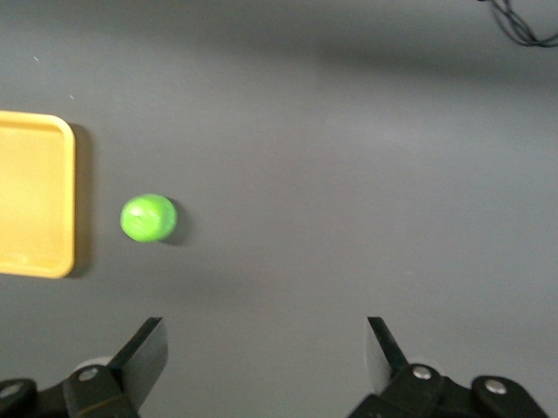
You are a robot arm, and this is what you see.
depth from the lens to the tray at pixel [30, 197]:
57.4 cm
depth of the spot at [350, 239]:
55.5 cm
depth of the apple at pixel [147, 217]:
49.7 cm
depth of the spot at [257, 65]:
52.8 cm
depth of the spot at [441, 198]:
53.8 cm
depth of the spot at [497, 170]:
52.8 cm
